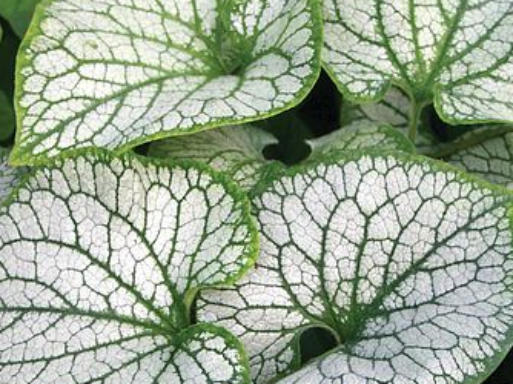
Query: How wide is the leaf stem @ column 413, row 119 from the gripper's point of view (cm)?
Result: 0.4 cm
